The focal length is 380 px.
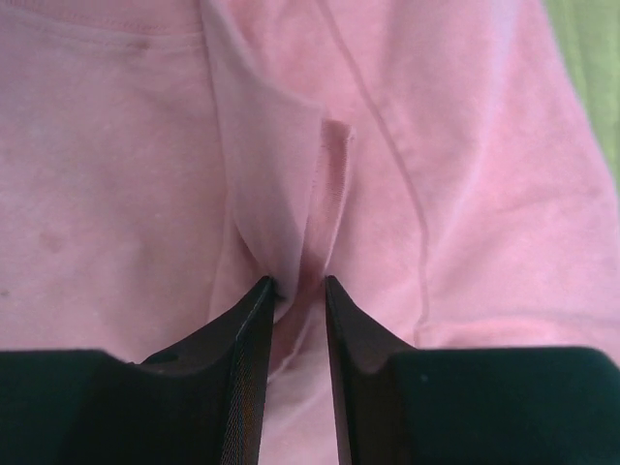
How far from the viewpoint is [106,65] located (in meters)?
0.13

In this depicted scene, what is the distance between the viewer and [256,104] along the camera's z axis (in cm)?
13.8

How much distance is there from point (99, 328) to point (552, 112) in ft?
0.70

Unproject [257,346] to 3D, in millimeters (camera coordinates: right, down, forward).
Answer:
(-15, 31, 107)

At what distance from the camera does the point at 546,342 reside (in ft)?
0.66

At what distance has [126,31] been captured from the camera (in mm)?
129

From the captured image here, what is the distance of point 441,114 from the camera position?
5.95 inches

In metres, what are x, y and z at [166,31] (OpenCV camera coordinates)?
(-0.051, -0.071, 0.132)

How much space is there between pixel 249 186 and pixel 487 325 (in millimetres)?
136

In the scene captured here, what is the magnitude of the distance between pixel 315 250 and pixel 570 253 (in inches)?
5.08

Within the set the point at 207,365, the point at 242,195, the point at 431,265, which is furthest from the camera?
the point at 431,265

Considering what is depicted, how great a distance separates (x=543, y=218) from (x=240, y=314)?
0.502ft

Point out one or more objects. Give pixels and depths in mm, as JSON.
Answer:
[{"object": "pink cloth", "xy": [298, 243], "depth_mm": 147}]

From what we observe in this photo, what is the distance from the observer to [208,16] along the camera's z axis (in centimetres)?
13.2

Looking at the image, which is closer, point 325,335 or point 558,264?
point 325,335

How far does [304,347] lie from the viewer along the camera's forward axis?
16.3cm

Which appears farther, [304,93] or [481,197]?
[481,197]

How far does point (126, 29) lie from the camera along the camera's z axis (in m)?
0.13
